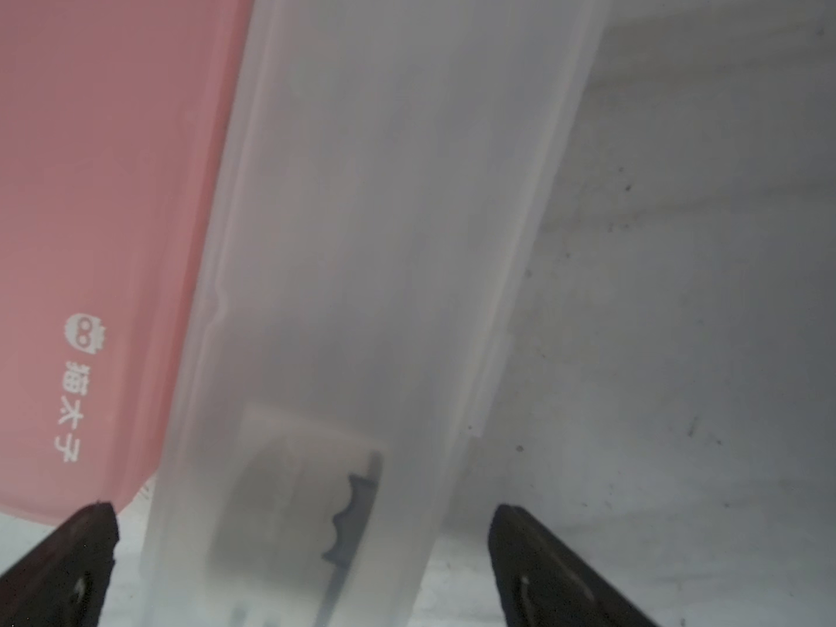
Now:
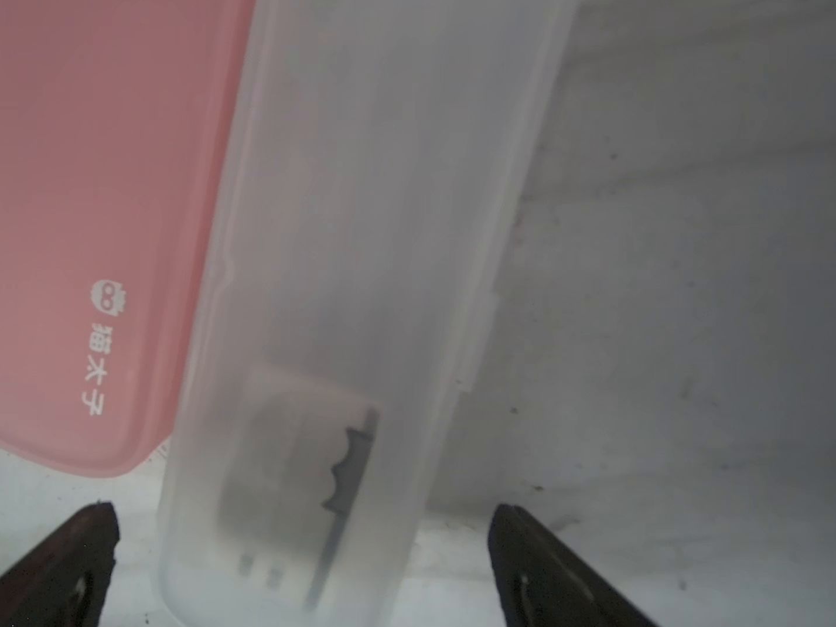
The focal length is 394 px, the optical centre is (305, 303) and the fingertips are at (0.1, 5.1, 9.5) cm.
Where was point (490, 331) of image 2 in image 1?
[499, 370]
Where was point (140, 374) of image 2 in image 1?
[121, 415]
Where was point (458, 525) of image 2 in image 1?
[460, 565]
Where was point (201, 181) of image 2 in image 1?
[191, 207]
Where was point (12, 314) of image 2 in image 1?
out of view
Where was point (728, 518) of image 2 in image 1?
[729, 554]
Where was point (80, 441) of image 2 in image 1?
[52, 489]
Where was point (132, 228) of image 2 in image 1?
[111, 258]
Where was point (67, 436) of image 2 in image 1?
[36, 483]
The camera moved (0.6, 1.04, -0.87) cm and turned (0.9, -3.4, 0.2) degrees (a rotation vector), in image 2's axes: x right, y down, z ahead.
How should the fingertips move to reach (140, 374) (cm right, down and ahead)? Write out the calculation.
In image 1: (121, 415)
Lens distortion: small
With the camera's turn undone = (121, 415) rotated by (-0.9, 3.4, -0.2) degrees = (148, 419)
Shift in y = 419 - 374 = 45 px
Pixels from centre = 419 - 303 = 116 px
Depth = (focal length * move down - pixels from centre * move ahead) / shift = (394 * 1.04 - 116 * (-0.87)) / 45 = (409.76 - (-100.92)) / 45 = 510.68 / 45 = 11.3 cm
Right of the camera ≈ -4.8 cm
Down from the camera ≈ 1.9 cm
Offset = (right, down, depth) - fingertips = (-4.8, 1.9, 11.3) - (0.1, 5.1, 9.5) = (-4.9, -3.2, 1.8) cm
If I closed now, would that point be between the fingertips? no
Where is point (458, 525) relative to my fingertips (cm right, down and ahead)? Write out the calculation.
In image 1: (460, 565)
Lens distortion: small
With the camera's turn undone = (460, 565) rotated by (-0.9, 3.4, -0.2) degrees = (491, 580)
Shift in y = 580 - 525 = 55 px
Pixels from centre = 580 - 303 = 277 px
Depth = (focal length * move down - pixels from centre * move ahead) / shift = (394 * 1.04 - 277 * (-0.87)) / 55 = (409.76 - (-240.99)) / 55 = 650.75 / 55 = 11.8 cm
Right of the camera ≈ 4.6 cm
Down from the camera ≈ 6.2 cm
Offset = (right, down, depth) - fingertips = (4.6, 6.2, 11.8) - (0.1, 5.1, 9.5) = (4.5, 1.1, 2.3) cm
If I closed now, would that point be between the fingertips? no
